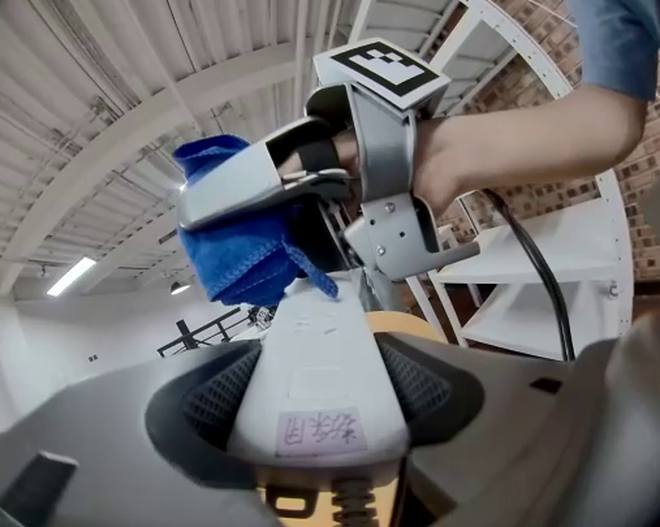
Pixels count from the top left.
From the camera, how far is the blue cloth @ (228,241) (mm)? 113 mm
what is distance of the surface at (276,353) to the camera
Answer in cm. 6.8 cm
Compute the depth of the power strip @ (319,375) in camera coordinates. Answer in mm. 58 mm
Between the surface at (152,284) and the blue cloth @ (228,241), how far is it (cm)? 546.8 cm
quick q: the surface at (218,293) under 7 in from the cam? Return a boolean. True
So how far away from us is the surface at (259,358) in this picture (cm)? 6.7 cm
